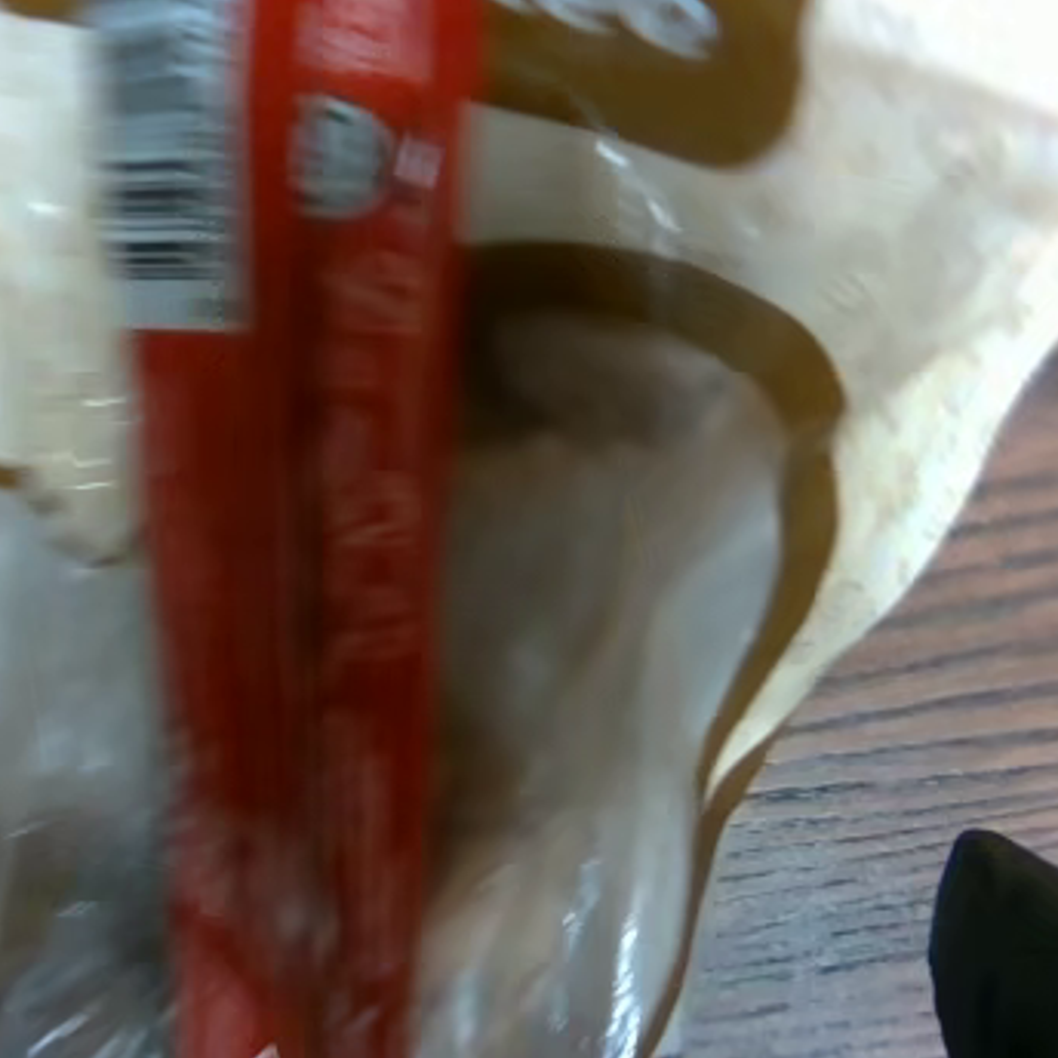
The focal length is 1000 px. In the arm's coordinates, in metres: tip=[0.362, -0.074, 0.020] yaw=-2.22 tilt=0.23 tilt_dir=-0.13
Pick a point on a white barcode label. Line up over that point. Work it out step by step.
White barcode label: at (152, 213)
Spot straight below the gripper: (436, 790)
Gap right in the image ≈ -0.024 m
Gap up in the image ≈ 0.061 m
Image right, in the arm's axes = (cos(yaw), sin(yaw)) = (cos(-2.22), sin(-2.22)) = (-0.605, -0.797)
Image up, in the arm's axes = (-sin(yaw), cos(yaw)) = (0.797, -0.605)
Move = gap right × image right + gap up × image up = -0.024 × (-0.605, -0.797) + 0.061 × (0.797, -0.605) = (0.063, -0.018) m
Target = tip + move = (0.362, -0.074) + (0.063, -0.018) = (0.425, -0.092) m
Distance to move = √(0.063² + (-0.018)²) = 0.066 m
Lined up before moving (within 0.02 m)? 0.066 ≥ 0.02, so no
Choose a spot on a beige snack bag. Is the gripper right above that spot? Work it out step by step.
Beige snack bag: at (828, 179)
Spot straight below the gripper: (436, 790)
Gap right in the image ≈ 0.038 m
Gap up in the image ≈ 0.066 m
Image right, in the arm's axes = (cos(yaw), sin(yaw)) = (cos(-2.22), sin(-2.22)) = (-0.605, -0.797)
Image up, in the arm's axes = (-sin(yaw), cos(yaw)) = (0.797, -0.605)
Move = gap right × image right + gap up × image up = 0.038 × (-0.605, -0.797) + 0.066 × (0.797, -0.605) = (0.030, -0.070) m
Target = tip + move = (0.362, -0.074) + (0.030, -0.070) = (0.392, -0.144) m
Distance to move = √(0.030² + (-0.070)²) = 0.076 m
Lined up (within 0.02 m)? 0.076 ≥ 0.02, so no
